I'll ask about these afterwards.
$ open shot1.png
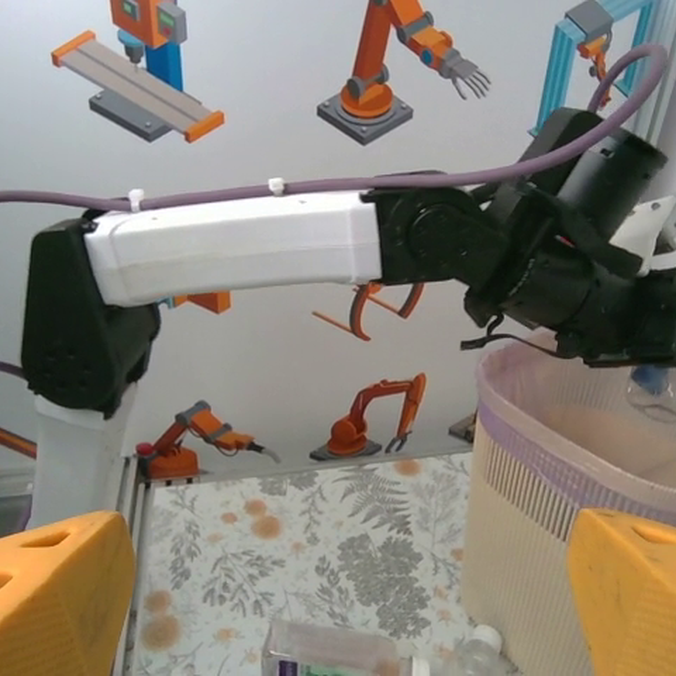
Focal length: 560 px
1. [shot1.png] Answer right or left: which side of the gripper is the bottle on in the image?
right
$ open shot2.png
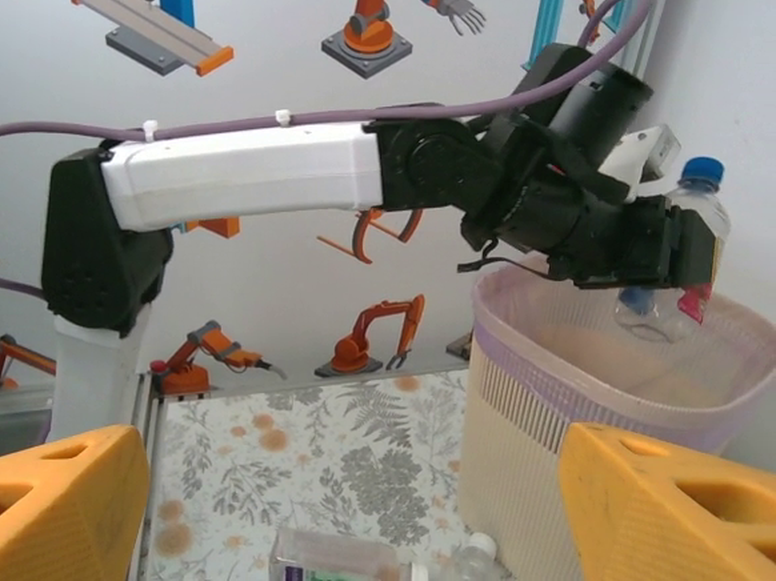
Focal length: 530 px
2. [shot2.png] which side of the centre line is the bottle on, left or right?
right
